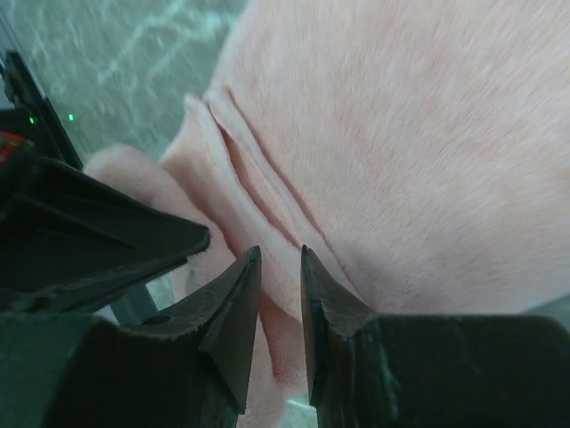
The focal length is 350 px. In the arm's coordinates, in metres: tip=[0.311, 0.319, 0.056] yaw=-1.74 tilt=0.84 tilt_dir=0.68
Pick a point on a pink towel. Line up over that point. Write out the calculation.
Pink towel: at (386, 134)
Where the gripper would land: (335, 226)
Gap right in the image ~ 0.022 m
Gap up in the image ~ 0.047 m
Image right, in the arm's axes = (cos(yaw), sin(yaw)) = (cos(-1.74), sin(-1.74)) = (-0.168, -0.986)
Image up, in the arm's axes = (-sin(yaw), cos(yaw)) = (0.986, -0.168)
Move = gap right * image right + gap up * image up = 0.022 * (-0.168, -0.986) + 0.047 * (0.986, -0.168) = (0.043, -0.030) m
Goal = tip + move = (0.311, 0.319) + (0.043, -0.030) = (0.354, 0.289) m
Distance to move = sqrt(0.043**2 + (-0.030)**2) = 0.052 m
Lined up before the move (within 0.02 m)? 0.052 >= 0.02, so no
